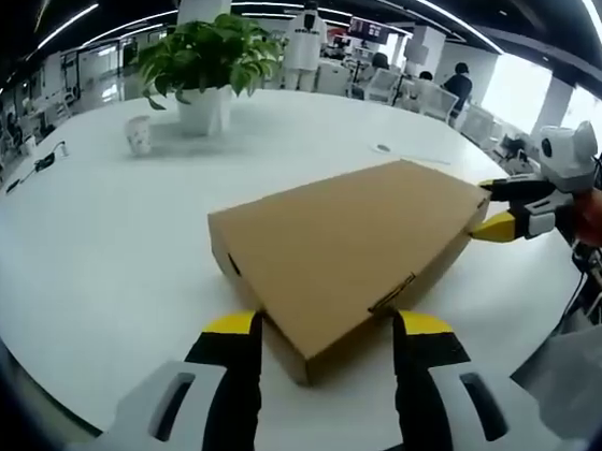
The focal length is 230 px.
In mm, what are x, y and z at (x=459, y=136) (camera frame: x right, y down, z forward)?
(810, -457, 905)

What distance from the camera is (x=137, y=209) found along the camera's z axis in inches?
12.14

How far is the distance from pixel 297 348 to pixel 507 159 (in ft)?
16.981

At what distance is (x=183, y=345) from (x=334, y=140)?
0.552 m

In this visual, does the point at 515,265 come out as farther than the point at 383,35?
No

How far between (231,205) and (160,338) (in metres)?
0.220

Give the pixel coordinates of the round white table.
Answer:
[99,246]

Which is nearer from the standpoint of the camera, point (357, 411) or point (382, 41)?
point (357, 411)

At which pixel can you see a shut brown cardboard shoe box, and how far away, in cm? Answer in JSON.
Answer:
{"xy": [347, 236], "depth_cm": 14.8}

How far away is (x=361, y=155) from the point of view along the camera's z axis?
20.40 inches

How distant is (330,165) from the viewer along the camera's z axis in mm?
460

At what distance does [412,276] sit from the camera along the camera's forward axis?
121mm

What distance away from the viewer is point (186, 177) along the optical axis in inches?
14.94

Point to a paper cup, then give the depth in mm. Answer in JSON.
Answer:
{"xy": [139, 134], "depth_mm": 386}

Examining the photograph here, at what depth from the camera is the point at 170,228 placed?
0.293 m

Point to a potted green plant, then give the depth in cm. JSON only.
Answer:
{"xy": [206, 63], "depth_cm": 36.1}

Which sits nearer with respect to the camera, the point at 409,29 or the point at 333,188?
the point at 333,188

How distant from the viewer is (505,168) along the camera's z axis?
9.796 ft

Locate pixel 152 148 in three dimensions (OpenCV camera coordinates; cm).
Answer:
(-37.0, -18.0, 45.0)

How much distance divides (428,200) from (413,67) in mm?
4111

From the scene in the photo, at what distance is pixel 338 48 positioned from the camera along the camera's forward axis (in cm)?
436.8
